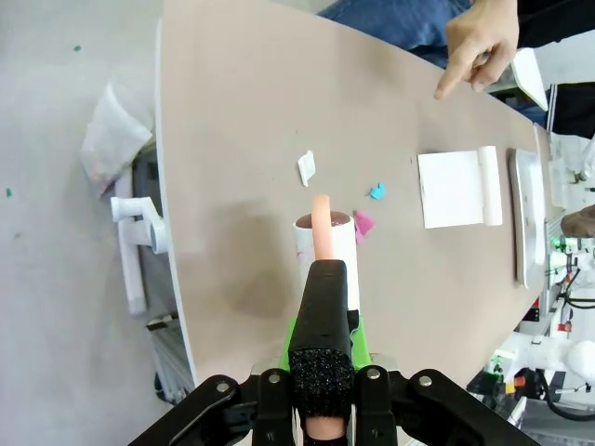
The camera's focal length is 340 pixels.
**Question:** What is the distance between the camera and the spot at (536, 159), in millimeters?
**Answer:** 839 millimeters, roughly.

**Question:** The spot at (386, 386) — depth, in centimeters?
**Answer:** 9.3 centimeters or so.

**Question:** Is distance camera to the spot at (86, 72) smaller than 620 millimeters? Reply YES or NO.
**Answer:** NO

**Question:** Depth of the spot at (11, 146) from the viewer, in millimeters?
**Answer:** 716 millimeters, roughly.

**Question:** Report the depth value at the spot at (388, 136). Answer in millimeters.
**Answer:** Somewhere near 399 millimeters.

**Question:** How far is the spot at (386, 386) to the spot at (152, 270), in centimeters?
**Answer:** Straight line: 101.4 centimeters.

